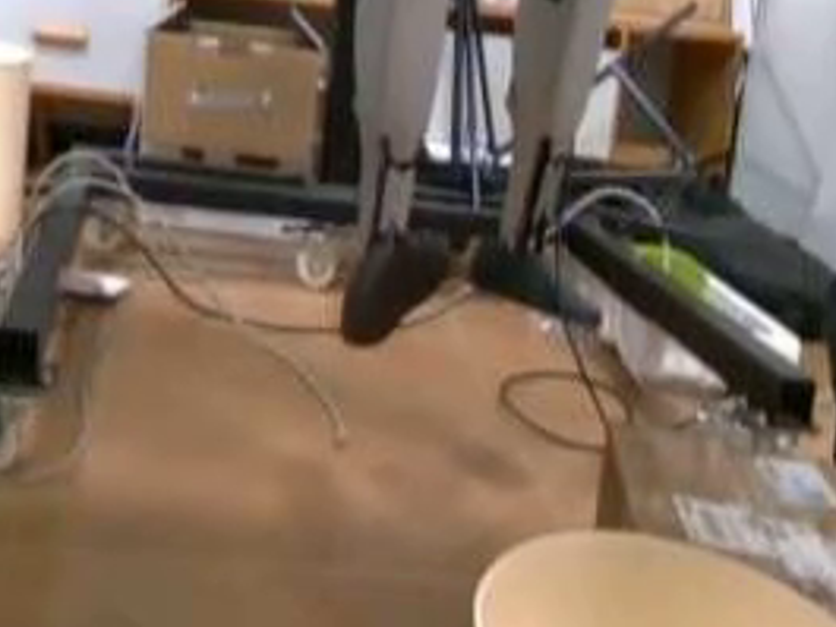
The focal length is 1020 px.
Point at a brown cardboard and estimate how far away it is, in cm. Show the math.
Position in the image: (235, 89)
Endpoints: (150, 86), (320, 105)
Span in pixels = sqrt((320 - 150)^2 + (105 - 86)^2) = 171 px
Real span: about 35.5 cm
Distance = focal length * real span / span in pixels = 1020 * 35.5 / 171 = 211.8 cm
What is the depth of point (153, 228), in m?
1.99
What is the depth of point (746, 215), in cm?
231.3
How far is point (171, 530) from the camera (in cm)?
117.1
